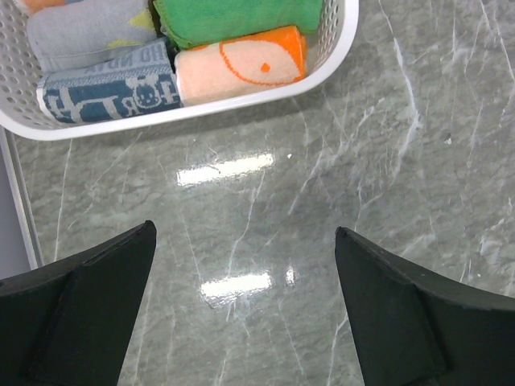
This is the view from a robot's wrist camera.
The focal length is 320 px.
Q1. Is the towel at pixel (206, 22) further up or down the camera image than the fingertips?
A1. up

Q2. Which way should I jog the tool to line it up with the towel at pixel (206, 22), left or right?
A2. left

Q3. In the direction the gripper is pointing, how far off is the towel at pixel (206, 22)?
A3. 231 mm

